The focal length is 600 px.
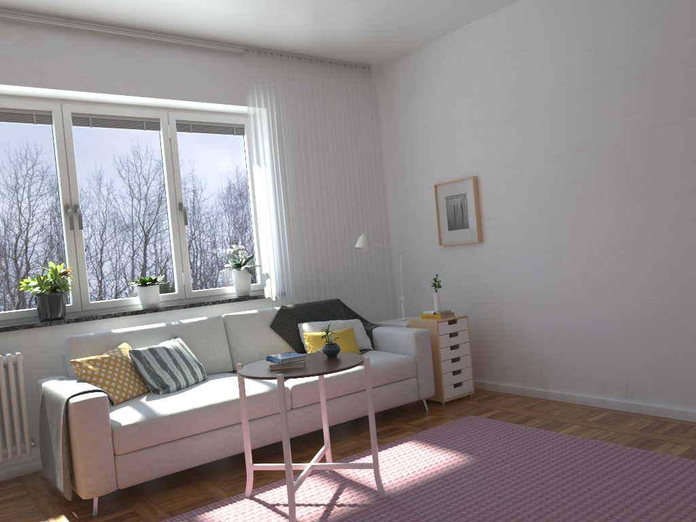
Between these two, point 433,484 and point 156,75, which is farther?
point 156,75

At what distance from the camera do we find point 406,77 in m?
5.32

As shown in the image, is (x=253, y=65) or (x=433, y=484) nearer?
(x=433, y=484)

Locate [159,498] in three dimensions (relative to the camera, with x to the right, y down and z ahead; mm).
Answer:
(-990, 1191, 3162)

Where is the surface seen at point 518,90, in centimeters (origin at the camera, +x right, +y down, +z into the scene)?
(125, -133, 442)

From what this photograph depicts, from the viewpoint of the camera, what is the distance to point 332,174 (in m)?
5.22

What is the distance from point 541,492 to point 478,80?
10.4 feet

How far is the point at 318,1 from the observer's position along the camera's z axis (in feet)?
13.3

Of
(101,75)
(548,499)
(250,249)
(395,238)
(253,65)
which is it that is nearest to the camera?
(548,499)

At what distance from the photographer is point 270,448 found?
384 cm

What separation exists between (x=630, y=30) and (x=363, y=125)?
7.70 feet

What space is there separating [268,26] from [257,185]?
1.18 metres

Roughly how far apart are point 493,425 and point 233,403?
5.48 feet

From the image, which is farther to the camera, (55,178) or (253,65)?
(253,65)

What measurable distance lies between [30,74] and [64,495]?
2.62 metres

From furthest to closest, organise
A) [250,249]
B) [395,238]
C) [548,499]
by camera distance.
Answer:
[395,238]
[250,249]
[548,499]

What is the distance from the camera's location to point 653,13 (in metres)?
3.62

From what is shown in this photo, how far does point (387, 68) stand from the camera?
5.51 metres

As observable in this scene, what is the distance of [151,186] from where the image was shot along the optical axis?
4589 millimetres

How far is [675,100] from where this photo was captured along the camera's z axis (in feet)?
11.7

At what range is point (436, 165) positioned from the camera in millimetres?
5130

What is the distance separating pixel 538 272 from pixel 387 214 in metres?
1.72

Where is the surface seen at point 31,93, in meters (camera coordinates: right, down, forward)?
(-2.10, -1.18, 4.01)
